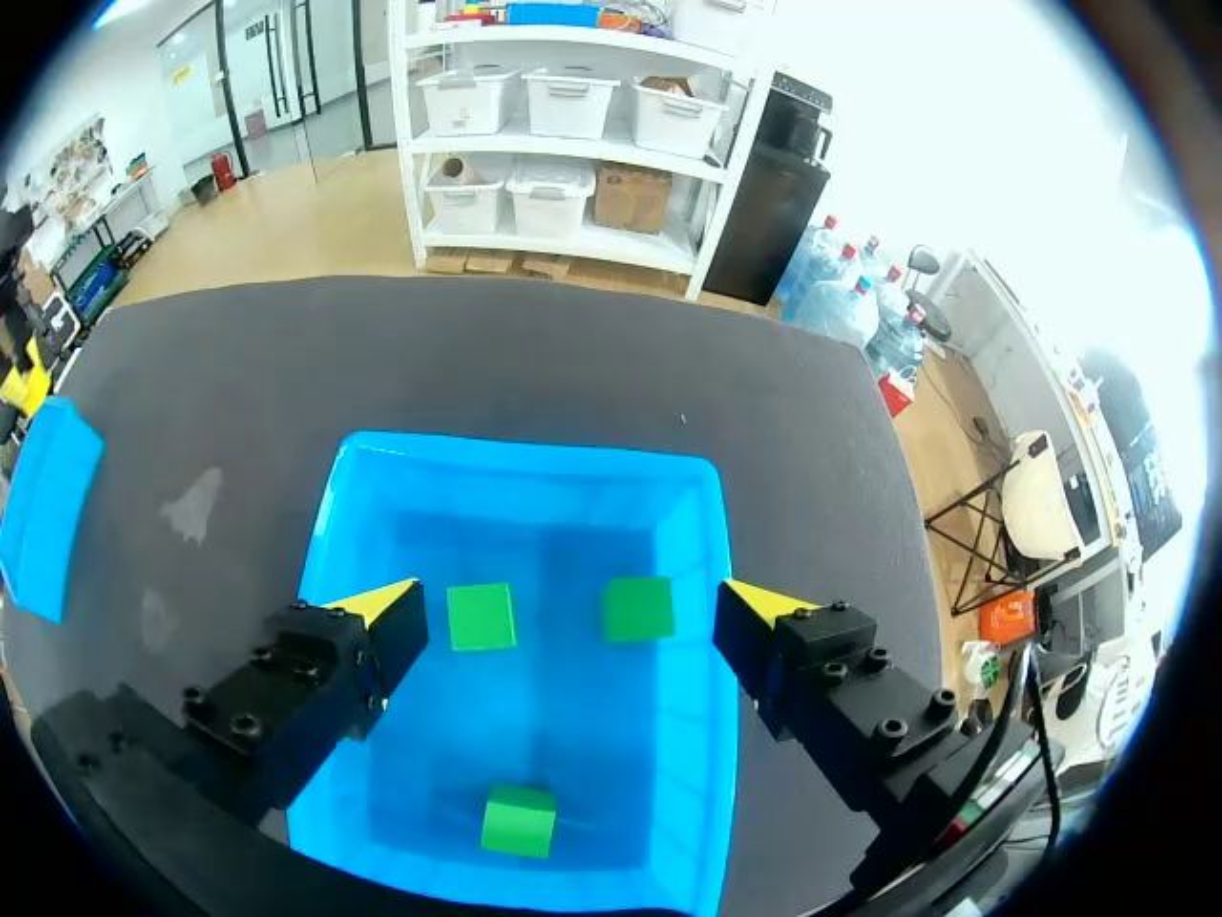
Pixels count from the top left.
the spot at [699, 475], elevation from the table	7.0 centimeters
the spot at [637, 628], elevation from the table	3.4 centimeters
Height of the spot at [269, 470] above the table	0.0 centimeters
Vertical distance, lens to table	21.8 centimeters
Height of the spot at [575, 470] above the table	6.7 centimeters
